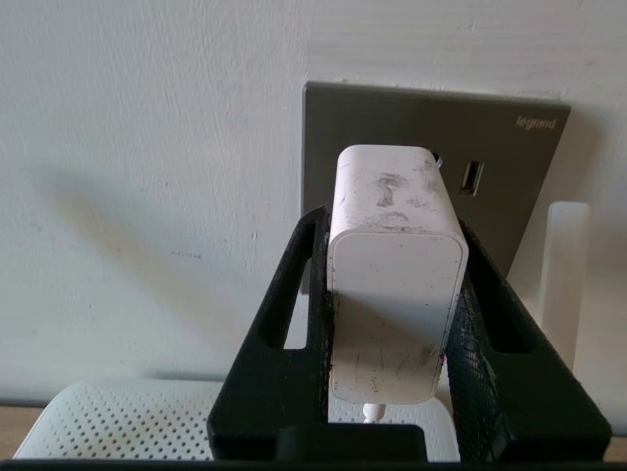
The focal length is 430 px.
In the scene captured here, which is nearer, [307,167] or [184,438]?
[307,167]

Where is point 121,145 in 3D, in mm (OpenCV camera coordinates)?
(-72, -34, 168)

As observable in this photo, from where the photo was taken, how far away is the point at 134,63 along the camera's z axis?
0.495 ft

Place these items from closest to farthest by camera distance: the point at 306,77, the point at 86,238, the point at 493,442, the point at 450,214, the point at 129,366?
1. the point at 493,442
2. the point at 450,214
3. the point at 306,77
4. the point at 86,238
5. the point at 129,366

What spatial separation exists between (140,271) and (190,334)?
43mm

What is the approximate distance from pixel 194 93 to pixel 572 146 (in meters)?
0.139

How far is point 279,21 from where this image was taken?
0.139m

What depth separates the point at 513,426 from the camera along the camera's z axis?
0.206 ft

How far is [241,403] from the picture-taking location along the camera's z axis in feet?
0.229

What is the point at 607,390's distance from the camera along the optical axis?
0.762ft

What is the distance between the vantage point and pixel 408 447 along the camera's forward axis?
0.060 metres

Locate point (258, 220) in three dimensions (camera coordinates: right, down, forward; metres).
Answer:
(-0.023, -0.006, 0.181)

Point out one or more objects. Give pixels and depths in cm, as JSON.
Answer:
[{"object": "white adapter", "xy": [394, 275], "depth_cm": 9.5}, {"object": "dark grey wall socket", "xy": [501, 157], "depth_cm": 14.8}, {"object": "white router", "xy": [123, 419], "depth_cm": 21.4}]

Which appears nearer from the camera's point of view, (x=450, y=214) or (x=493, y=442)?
(x=493, y=442)

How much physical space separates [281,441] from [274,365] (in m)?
0.016

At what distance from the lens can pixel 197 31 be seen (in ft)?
0.470

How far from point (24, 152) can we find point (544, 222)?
8.26 inches

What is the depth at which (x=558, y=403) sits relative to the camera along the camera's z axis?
66 mm
